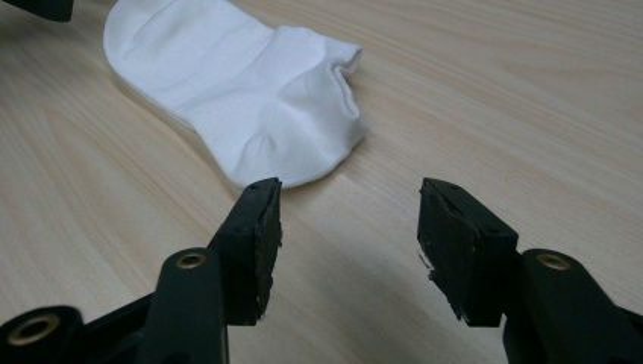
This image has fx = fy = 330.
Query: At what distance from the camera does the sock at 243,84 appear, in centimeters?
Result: 17.4
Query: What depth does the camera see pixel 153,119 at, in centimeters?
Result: 17.8
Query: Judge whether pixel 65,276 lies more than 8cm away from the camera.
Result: yes
